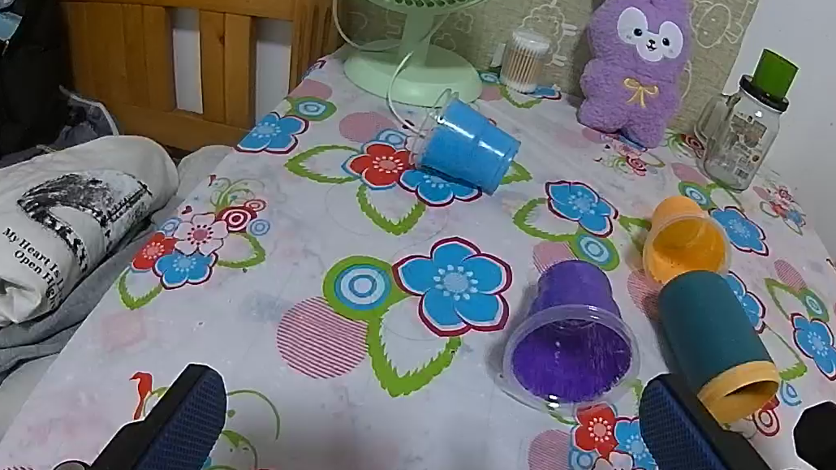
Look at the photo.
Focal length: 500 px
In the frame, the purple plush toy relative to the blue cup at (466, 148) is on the right.
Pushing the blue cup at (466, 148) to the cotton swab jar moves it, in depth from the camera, farther
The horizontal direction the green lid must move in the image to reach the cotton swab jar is left.
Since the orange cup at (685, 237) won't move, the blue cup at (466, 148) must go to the right in the image to meet it.
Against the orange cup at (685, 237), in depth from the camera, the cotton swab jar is farther.
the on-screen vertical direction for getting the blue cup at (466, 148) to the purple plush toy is up
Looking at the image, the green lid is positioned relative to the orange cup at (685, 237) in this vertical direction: up.
